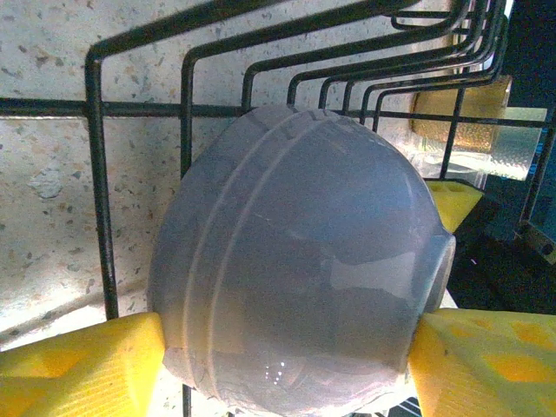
Query: The pale bowl at [294, 261] to the spot at pixel [143, 59], how far (centimeters)? Number only.
Result: 8.1
Query: The spot at pixel [324, 97] to the spot at pixel [342, 95], how far (centimeters)? Number only.
Result: 2.8
Query: The spot at pixel [494, 153] to the spot at pixel [23, 131], how far (centimeters)? Number only.
Result: 41.5
Query: The spot at pixel [115, 29] to the spot at pixel [475, 382], how far (centimeters)? Number only.
Result: 12.4
Query: Check which of the spot at pixel [143, 59] and the pale bowl at [294, 261] is farther from the camera.
Result: spot at pixel [143, 59]
Query: quick q: the spot at pixel [324, 97] farther from cam than the spot at pixel [475, 382]?
Result: Yep
Query: What's the camera depth reading for the spot at pixel [342, 95] (centimeters)? Number only.
Result: 22.0
Query: Is the spot at pixel [23, 131] located more distant from the camera compared to the spot at pixel [494, 153]?
Result: Nope
